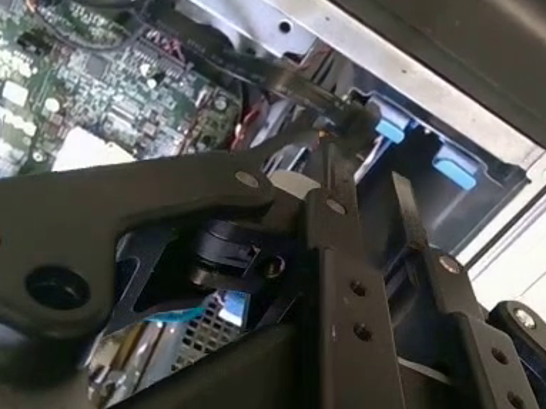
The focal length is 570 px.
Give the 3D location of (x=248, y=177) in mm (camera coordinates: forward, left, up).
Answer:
(114, 5, 5)

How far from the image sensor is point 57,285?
7.5 centimetres

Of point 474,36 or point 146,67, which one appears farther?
point 146,67

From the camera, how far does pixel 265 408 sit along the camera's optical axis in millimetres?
74

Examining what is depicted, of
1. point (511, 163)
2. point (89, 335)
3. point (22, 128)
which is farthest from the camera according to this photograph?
point (22, 128)

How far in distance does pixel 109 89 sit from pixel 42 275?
0.299 meters

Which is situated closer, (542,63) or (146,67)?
(542,63)

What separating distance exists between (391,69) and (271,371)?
116 mm

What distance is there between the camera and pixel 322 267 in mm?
94

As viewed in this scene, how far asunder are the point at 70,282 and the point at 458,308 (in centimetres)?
7.0

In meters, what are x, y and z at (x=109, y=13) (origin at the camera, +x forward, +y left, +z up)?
(0.333, 0.093, 0.109)

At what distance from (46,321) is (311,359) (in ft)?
0.112

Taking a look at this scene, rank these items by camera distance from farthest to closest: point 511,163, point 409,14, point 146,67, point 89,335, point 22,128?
point 22,128, point 146,67, point 511,163, point 409,14, point 89,335

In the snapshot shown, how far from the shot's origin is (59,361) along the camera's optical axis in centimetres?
7.0

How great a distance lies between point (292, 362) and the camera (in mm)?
83

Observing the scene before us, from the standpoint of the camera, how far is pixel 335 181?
0.131m

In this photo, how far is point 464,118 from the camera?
0.174 m

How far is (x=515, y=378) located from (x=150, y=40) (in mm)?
293

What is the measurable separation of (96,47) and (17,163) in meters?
0.104

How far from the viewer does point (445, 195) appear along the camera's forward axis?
244 millimetres

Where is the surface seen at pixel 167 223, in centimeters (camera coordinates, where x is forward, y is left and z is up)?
(9.5, 1.7, -0.3)

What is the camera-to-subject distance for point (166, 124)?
0.359 m
